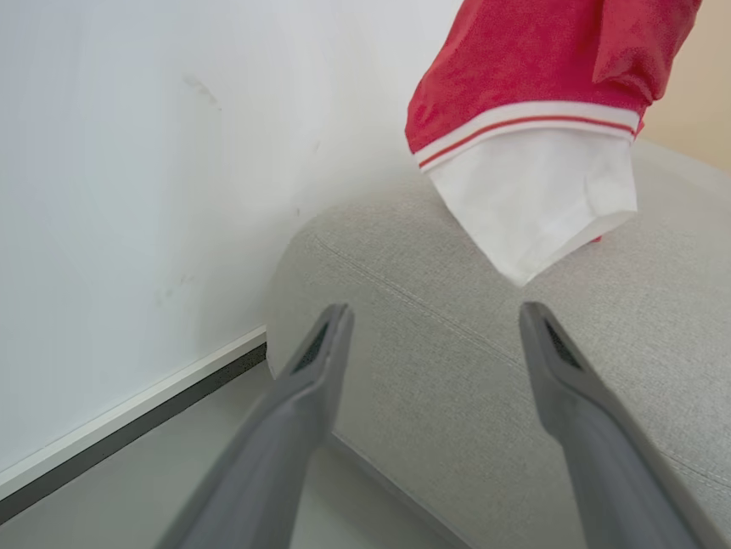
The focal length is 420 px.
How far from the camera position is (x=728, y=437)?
0.935ft

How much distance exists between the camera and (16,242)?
0.394 m

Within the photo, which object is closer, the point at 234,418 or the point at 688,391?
the point at 688,391

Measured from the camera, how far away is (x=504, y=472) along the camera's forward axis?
0.347 meters

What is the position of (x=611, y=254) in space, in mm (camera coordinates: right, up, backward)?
(282, 24, -439)

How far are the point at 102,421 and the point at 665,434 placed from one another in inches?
24.02

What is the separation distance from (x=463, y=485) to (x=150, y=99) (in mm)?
475

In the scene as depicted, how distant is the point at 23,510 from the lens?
1.674ft

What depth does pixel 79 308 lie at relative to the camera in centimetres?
46.5

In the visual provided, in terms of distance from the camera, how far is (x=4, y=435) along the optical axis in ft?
1.522

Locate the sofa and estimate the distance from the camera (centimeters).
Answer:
(689, 340), 34.7 centimeters

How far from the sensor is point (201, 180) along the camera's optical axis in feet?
1.643

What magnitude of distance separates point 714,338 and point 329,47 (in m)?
0.556

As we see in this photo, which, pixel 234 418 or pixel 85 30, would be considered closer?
pixel 85 30

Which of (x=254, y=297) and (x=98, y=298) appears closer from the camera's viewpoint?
(x=98, y=298)

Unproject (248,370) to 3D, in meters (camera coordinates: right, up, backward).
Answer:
(-0.191, -0.160, -0.718)

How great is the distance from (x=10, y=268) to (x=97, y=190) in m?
0.098

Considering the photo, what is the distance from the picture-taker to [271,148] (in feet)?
1.815
